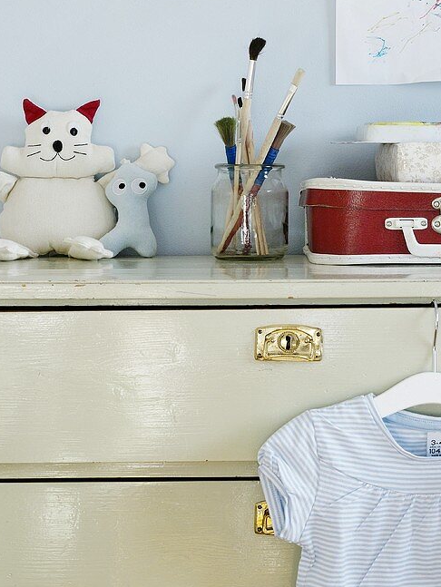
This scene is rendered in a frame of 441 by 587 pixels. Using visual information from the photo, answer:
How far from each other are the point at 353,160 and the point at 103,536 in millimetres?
773

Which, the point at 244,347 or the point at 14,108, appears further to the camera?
the point at 14,108

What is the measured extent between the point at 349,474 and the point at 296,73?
69cm

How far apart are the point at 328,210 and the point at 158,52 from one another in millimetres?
453

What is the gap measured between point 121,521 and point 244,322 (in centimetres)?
30

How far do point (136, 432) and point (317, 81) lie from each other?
73 centimetres

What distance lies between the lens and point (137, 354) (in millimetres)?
1142

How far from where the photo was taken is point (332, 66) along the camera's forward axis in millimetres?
1533

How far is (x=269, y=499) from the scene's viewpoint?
112 centimetres

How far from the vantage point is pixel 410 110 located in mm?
1544

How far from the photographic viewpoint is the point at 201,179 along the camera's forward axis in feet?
5.09

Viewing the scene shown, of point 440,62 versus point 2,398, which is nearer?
point 2,398

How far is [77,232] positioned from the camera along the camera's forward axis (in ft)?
4.77

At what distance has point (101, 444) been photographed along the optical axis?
1143 millimetres

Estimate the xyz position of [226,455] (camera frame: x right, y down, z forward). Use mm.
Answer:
(8, 207, 1148)

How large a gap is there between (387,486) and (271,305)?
0.27 metres

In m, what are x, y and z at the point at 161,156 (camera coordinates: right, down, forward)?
(-0.10, -0.23, 1.49)

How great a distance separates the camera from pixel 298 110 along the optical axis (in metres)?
1.54

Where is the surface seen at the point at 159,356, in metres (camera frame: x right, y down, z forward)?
(-0.08, 0.08, 1.14)

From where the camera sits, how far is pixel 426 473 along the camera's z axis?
115 centimetres

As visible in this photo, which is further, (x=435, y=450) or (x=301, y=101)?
(x=301, y=101)
